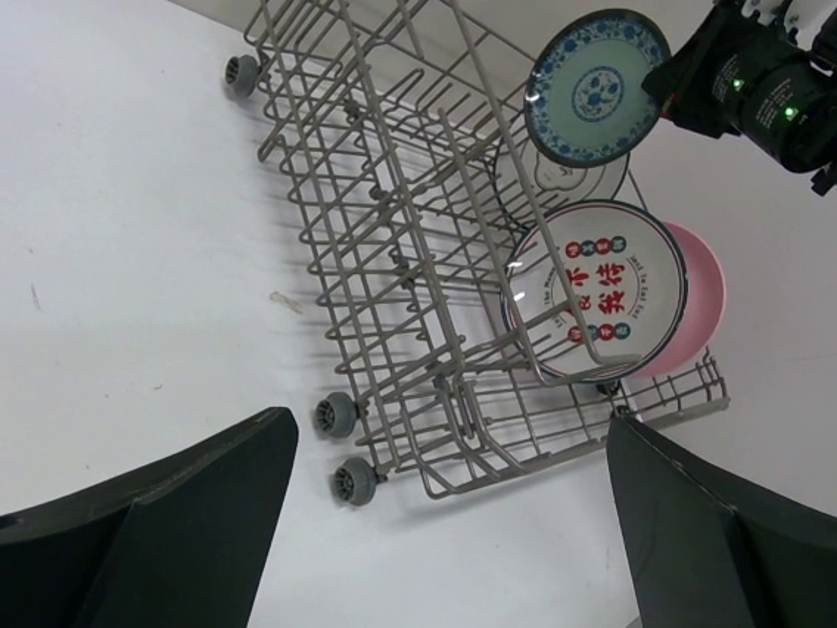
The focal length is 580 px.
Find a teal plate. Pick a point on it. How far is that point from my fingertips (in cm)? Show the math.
Where the fingertips would meet: pixel (447, 423), depth ≈ 14.9 cm
Teal plate: pixel (587, 106), depth ≈ 56.2 cm
Ahead = object depth - fingertip depth = 56.2 - 14.9 = 41.3 cm
Right of the fingertips ≈ 11.9 cm
Down from the fingertips ≈ -26.3 cm
Total distance = √(ahead² + right² + down²) = √(41.3² + 11.9² + (-26.3)²) = 50.4 cm
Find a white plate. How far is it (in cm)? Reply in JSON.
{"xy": [624, 258], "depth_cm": 61.8}
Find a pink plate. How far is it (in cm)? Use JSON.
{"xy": [702, 316], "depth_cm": 68.6}
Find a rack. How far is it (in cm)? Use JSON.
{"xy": [473, 419], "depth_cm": 35.0}
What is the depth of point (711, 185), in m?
0.866
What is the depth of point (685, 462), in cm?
10.7
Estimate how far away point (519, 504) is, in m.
0.589
